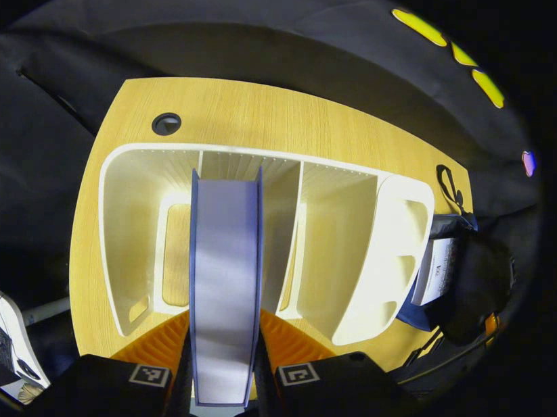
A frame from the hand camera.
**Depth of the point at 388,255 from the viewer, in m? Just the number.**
0.199

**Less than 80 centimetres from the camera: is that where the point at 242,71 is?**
yep

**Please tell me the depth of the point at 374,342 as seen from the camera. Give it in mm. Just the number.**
372

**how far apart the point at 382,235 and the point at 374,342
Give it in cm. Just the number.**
38.6

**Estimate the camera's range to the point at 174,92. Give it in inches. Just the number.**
12.5

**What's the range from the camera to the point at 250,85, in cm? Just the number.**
36.5

